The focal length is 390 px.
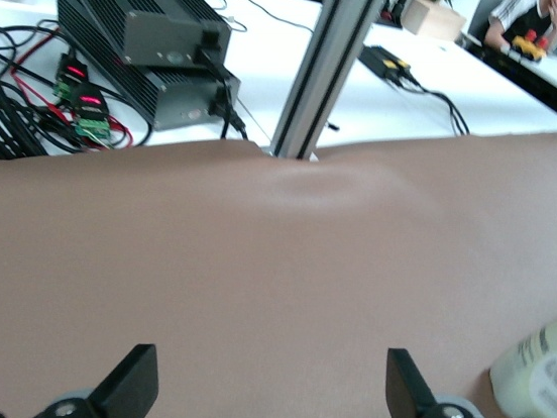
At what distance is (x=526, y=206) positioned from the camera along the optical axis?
634 millimetres

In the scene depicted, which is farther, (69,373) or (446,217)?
(446,217)

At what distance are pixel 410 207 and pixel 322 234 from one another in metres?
0.165

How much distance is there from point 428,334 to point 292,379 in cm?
15.4

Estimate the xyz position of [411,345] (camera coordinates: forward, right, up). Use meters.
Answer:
(0.347, 0.122, -0.125)

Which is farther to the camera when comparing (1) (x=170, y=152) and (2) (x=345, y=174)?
(2) (x=345, y=174)

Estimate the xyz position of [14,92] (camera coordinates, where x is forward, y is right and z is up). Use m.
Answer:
(0.428, -0.277, 0.122)

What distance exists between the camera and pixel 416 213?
20.20 inches

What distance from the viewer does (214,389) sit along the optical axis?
26.6 centimetres

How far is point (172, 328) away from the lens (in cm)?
28.9

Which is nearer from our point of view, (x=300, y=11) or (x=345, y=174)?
(x=345, y=174)

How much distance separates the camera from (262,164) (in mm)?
470

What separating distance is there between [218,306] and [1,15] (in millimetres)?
504

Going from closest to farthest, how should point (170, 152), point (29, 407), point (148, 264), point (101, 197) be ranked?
point (29, 407)
point (148, 264)
point (101, 197)
point (170, 152)

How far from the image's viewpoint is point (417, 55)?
1081mm

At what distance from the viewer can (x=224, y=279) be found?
0.338m

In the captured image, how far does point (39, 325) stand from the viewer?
0.262 meters

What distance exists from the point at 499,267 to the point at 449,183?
0.533 ft

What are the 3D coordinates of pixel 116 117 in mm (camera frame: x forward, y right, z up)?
(455, -183, 103)

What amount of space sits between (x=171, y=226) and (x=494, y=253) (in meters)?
0.412

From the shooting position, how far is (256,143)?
0.515 meters

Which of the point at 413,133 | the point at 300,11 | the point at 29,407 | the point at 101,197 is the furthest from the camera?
the point at 300,11

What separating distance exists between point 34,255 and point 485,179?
0.651 meters
